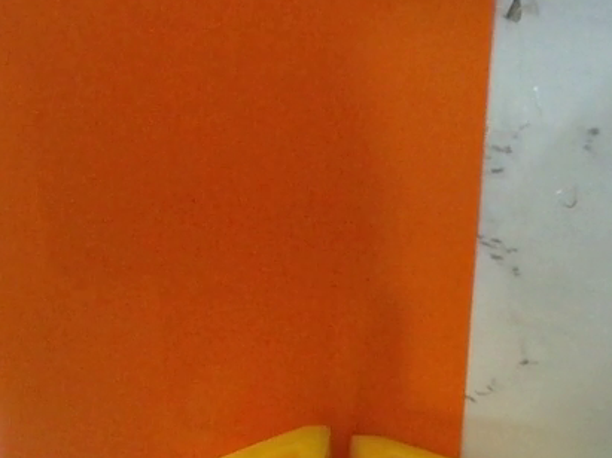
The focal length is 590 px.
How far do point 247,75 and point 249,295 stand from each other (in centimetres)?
3.5

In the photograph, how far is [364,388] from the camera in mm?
87

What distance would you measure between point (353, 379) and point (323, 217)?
0.025 m

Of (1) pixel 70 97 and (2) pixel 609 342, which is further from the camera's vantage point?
(1) pixel 70 97

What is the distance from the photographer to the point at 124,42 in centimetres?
10.4

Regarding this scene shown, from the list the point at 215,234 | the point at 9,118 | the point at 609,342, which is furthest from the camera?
the point at 9,118

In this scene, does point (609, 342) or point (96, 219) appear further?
point (96, 219)

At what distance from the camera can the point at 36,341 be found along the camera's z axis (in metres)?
0.131

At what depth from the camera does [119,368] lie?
116mm

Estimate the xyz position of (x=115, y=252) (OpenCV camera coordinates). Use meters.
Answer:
(-0.035, 0.004, 0.112)

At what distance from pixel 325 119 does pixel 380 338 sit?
0.032m

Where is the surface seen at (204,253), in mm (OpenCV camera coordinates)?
(-17, 4, 100)

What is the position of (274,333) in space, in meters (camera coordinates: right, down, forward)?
(-0.005, 0.017, 0.094)

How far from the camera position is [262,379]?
0.097 m

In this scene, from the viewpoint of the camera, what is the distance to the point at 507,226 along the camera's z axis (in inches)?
2.70

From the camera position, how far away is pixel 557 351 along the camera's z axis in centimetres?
6.7

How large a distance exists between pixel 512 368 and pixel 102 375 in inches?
3.27

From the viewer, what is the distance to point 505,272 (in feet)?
0.229

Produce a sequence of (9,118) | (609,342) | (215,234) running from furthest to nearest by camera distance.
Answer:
(9,118), (215,234), (609,342)

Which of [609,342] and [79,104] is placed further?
[79,104]

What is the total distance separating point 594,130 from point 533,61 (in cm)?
1.0

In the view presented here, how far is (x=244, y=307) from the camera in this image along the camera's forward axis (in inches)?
3.82

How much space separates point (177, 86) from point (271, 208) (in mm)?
27
